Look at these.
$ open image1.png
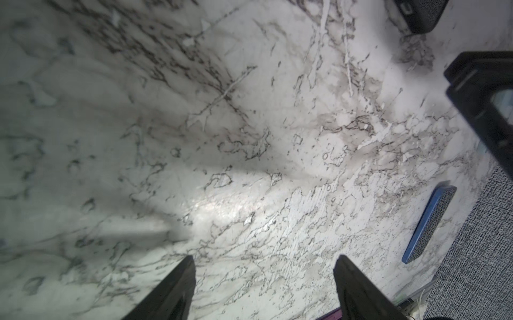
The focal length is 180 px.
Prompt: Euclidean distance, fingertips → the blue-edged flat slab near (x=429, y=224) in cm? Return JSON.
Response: {"estimate_cm": 36.3}

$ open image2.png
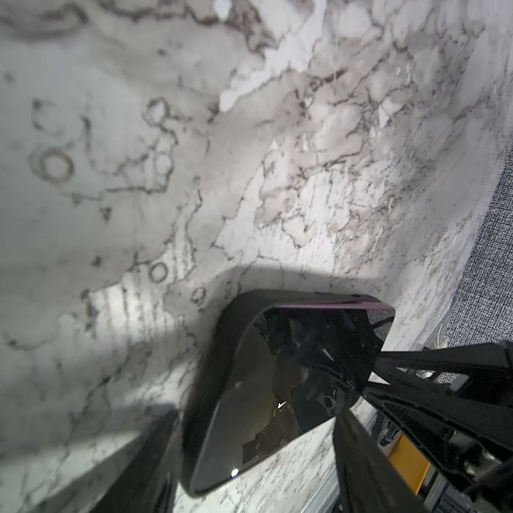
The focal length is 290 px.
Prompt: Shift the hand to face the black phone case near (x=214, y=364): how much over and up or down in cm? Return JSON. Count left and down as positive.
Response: {"left_cm": 1.2, "down_cm": -1.7}

